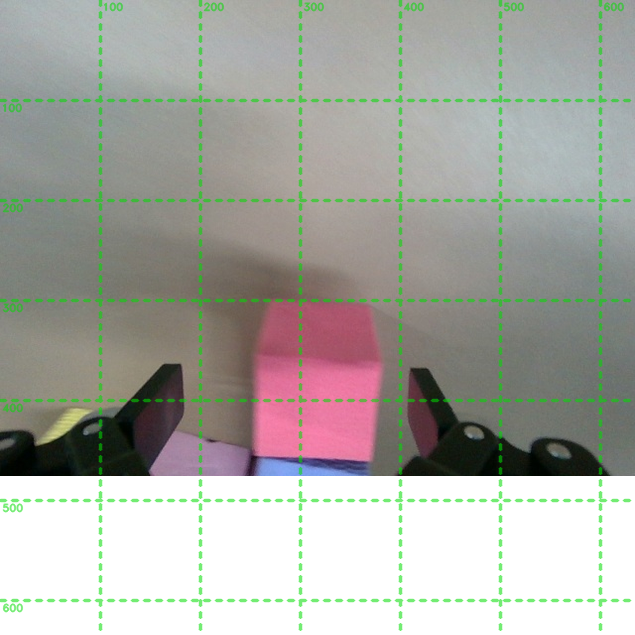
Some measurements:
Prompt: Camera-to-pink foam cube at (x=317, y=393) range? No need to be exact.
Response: roughly 17 centimeters

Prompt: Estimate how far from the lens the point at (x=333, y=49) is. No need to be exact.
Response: roughly 19 centimeters

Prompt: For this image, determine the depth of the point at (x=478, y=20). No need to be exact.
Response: roughly 19 centimeters

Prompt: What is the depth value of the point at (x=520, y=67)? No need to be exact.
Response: roughly 19 centimeters

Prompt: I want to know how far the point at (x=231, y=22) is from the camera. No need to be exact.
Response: roughly 19 centimeters

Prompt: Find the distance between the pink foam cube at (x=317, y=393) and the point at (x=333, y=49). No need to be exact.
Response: roughly 17 centimeters

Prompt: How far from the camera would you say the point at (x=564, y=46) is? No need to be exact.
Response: roughly 19 centimeters

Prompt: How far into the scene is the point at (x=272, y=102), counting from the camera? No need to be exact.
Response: roughly 20 centimeters

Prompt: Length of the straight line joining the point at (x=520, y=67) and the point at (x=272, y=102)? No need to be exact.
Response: roughly 13 centimeters

